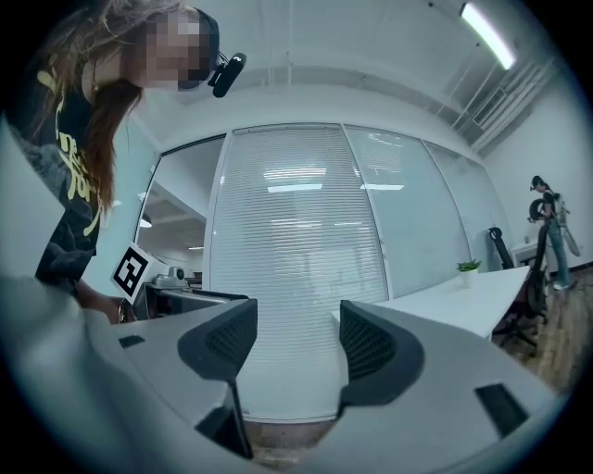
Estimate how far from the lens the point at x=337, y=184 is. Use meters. Approx. 0.97 m.
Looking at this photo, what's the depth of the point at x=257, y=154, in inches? Approx. 41 in.
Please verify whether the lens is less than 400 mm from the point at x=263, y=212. No.
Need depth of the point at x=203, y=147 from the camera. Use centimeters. Approx. 114 cm.
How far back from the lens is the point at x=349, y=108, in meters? Approx. 1.25 m.
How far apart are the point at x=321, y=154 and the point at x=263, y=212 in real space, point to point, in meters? Approx. 0.69 m.
